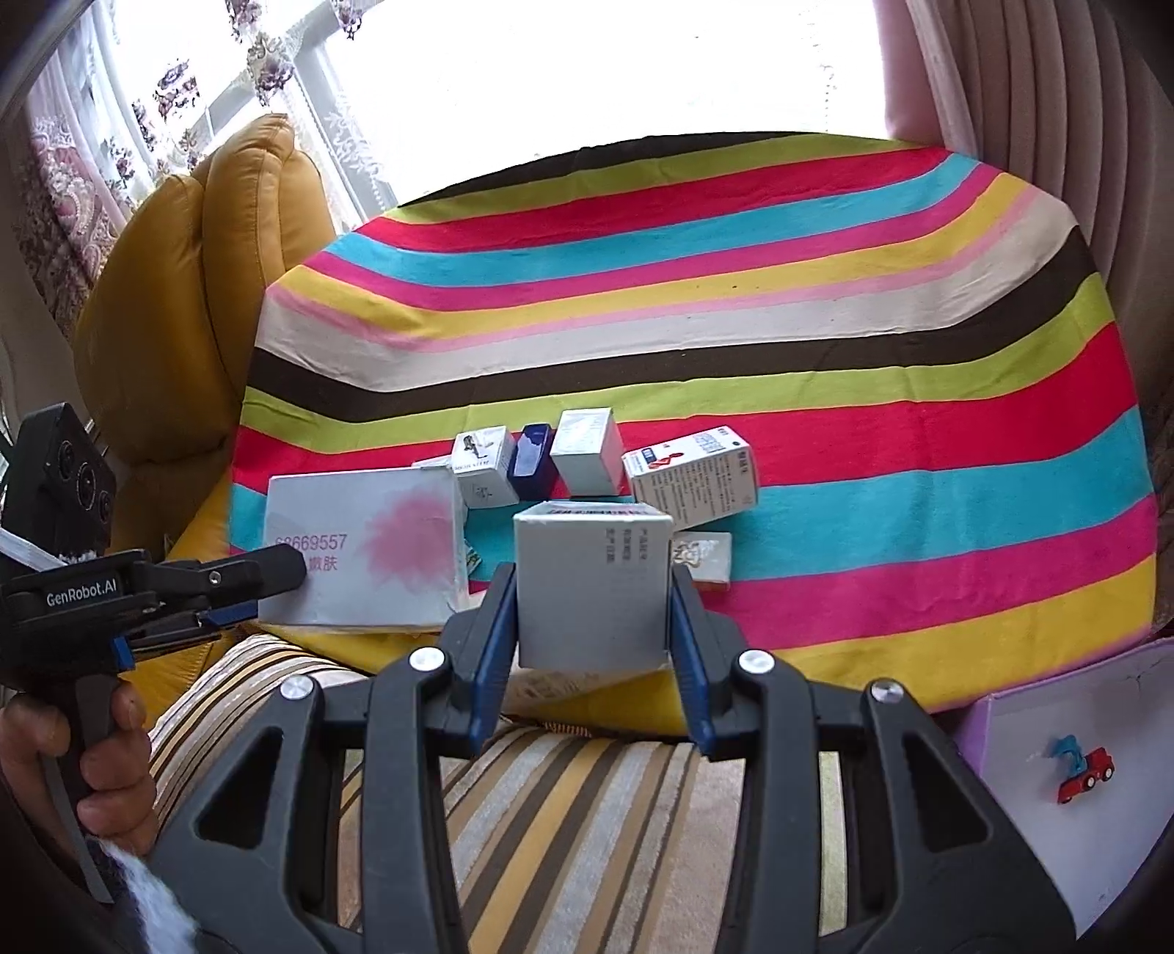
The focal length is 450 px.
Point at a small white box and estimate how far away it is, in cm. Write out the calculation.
Position in the image: (698, 478)
Opposite edges: (635, 497), (753, 462)
Size in the image = sqrt((753 - 635)^2 + (497 - 462)^2) = 123 px
Real size ≈ 6.7 cm
Depth = focal length * real size / size in the image = 450 * 6.7 / 123 = 24.5 cm
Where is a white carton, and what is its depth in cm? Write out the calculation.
Position in the image: (593, 564)
Opposite edges: (517, 585), (667, 590)
Size in the image = sqrt((667 - 517)^2 + (590 - 585)^2) = 150 px
Real size ≈ 3.6 cm
Depth = focal length * real size / size in the image = 450 * 3.6 / 150 = 10.8 cm
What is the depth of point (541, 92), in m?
0.47
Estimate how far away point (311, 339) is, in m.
0.43
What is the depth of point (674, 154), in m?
0.49
